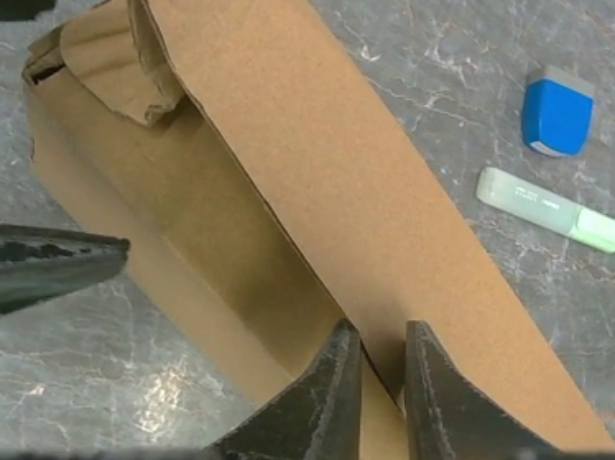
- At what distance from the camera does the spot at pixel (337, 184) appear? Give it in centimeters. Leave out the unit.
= 14.2
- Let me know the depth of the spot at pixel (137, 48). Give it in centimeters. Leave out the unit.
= 14.4
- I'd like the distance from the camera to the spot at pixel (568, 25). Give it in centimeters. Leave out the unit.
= 43.2
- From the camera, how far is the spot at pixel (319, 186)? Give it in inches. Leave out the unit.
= 5.5
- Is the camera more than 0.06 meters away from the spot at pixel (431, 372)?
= Yep
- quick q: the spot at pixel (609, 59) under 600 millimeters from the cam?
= Yep
